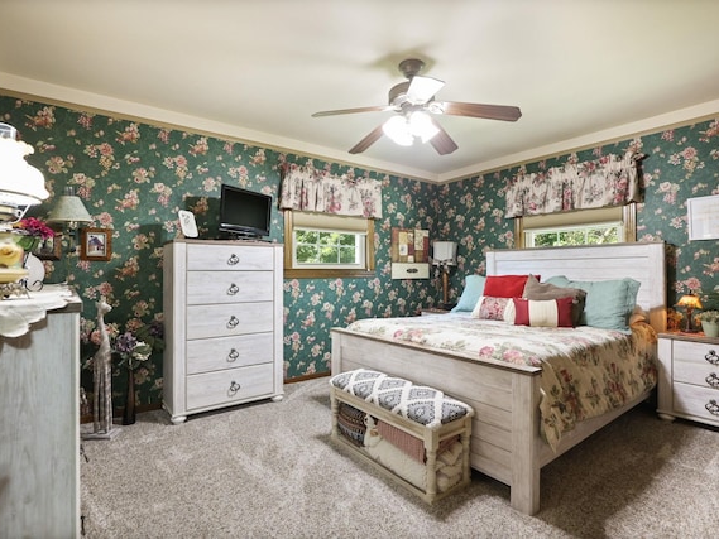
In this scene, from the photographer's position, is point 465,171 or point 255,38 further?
point 465,171

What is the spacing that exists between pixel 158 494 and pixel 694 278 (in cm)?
409

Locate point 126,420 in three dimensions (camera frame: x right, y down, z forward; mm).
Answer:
(-1720, 1121, 2727)

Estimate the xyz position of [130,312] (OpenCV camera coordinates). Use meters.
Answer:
(-1.84, 0.35, 2.97)

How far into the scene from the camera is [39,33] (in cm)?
208

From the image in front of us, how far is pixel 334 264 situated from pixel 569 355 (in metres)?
2.64

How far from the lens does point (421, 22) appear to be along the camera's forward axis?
6.55 ft

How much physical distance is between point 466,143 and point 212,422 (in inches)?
137

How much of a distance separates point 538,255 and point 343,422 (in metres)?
2.73

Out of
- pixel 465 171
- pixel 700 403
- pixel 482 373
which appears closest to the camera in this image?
pixel 482 373

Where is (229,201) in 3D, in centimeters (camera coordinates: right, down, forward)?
(-110, -58, 314)

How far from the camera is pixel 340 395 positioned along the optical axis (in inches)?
94.9

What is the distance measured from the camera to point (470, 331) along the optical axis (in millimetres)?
2530

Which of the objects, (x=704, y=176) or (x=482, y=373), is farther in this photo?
(x=704, y=176)

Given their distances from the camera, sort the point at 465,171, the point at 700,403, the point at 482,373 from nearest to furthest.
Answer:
the point at 482,373, the point at 700,403, the point at 465,171

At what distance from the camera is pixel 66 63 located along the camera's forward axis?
7.80 feet

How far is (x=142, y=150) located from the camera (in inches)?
119

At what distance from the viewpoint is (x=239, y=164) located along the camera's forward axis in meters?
3.54

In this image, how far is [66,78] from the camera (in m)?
2.57

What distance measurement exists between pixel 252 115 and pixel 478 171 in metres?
2.79

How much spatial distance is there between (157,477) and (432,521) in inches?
57.9

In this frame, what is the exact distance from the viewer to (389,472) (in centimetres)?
205

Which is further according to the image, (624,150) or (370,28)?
(624,150)
